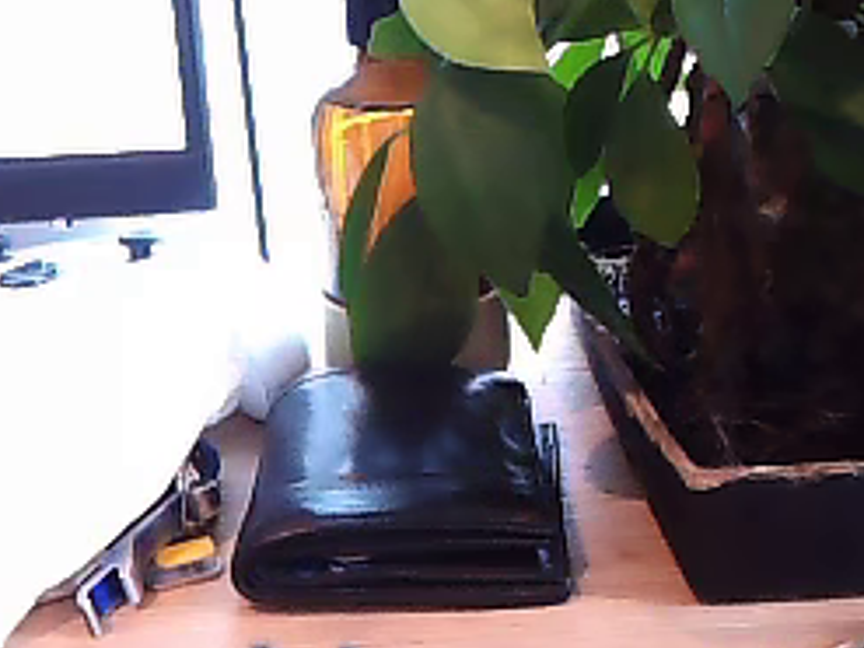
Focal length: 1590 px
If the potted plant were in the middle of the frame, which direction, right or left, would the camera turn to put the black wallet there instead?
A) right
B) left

B)

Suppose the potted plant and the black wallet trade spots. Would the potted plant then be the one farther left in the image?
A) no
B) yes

B)

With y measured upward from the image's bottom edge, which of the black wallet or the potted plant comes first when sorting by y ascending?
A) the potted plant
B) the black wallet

B)

